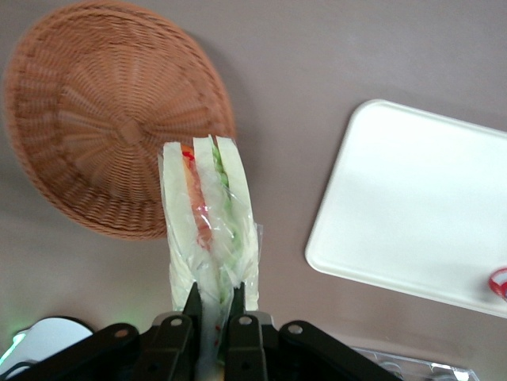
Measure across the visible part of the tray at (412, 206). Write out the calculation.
True size ~ 27.5 cm
Edge pixels: (403, 292), (447, 117)
Size in the image = sqrt((447 - 403)**2 + (292 - 117)**2) = 180 px
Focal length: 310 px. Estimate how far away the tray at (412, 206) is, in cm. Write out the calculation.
Distance = focal length * true size / size in the image = 310 * 27.5 / 180 = 47.4 cm
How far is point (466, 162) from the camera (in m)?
0.416
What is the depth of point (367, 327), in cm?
52.7
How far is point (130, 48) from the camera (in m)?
0.387
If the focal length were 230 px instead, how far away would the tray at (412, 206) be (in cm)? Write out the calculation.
Distance = focal length * true size / size in the image = 230 * 27.5 / 180 = 35.1 cm
